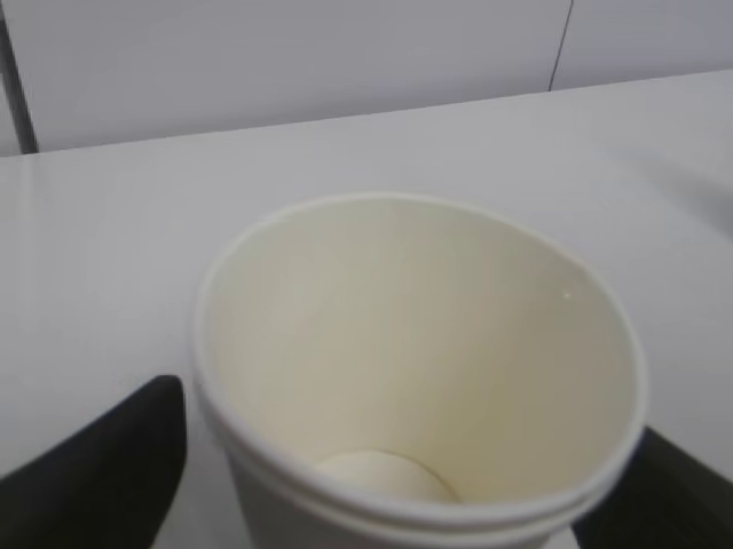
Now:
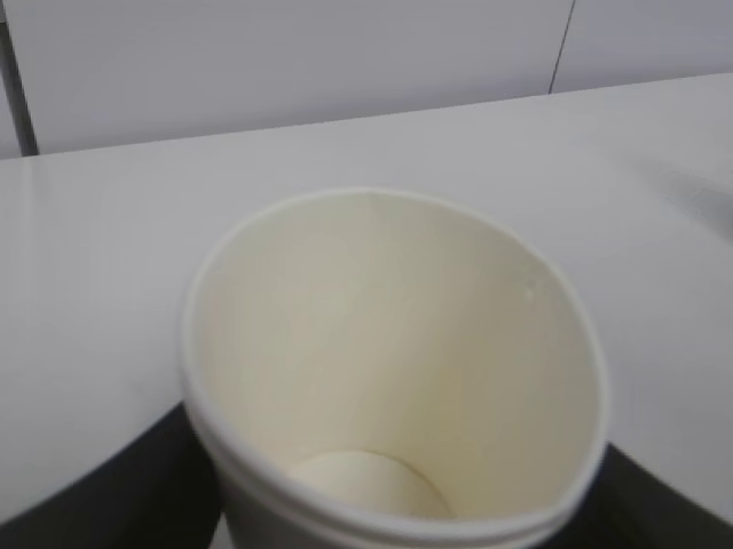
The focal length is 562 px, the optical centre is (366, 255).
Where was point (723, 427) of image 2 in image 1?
[727, 425]
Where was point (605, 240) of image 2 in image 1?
[607, 238]
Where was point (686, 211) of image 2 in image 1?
[688, 208]
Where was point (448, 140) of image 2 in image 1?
[449, 137]
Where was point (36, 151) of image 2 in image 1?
[35, 148]
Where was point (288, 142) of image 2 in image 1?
[288, 140]
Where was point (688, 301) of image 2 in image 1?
[691, 299]
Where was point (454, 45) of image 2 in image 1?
[454, 42]
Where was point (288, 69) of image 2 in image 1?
[288, 66]
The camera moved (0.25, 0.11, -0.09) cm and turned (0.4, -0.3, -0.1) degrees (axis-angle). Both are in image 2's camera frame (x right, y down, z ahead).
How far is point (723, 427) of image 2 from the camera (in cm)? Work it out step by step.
Match in image 1: (727, 425)
Lens distortion: small
With the camera's turn undone = (727, 425) rotated by (-0.4, 0.3, 0.1) degrees = (732, 431)
Shift in x = 732 - 723 = 9 px, too small to triangulate
Depth ≈ 18.8 cm
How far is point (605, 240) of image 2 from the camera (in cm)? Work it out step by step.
Match in image 1: (607, 238)
Lens distortion: small
With the camera's turn undone = (607, 238) rotated by (-0.4, 0.3, 0.1) degrees = (610, 242)
Shift in x = 610 - 605 = 5 px, too small to triangulate
Depth ≈ 27.7 cm
